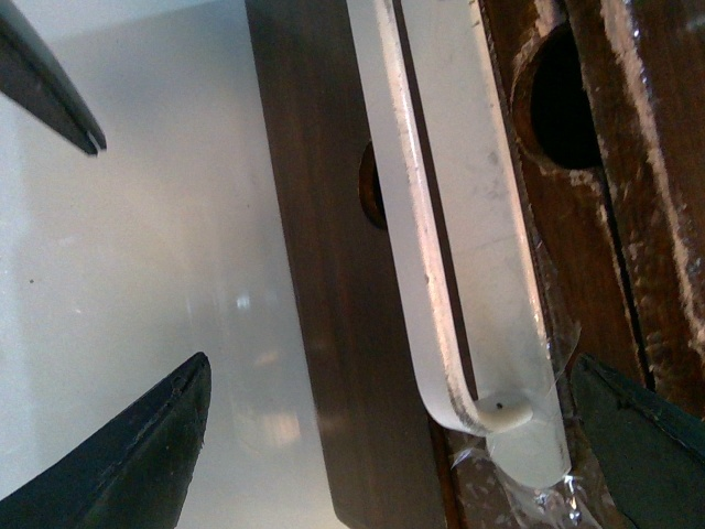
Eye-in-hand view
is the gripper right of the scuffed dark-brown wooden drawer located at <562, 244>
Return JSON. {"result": false}
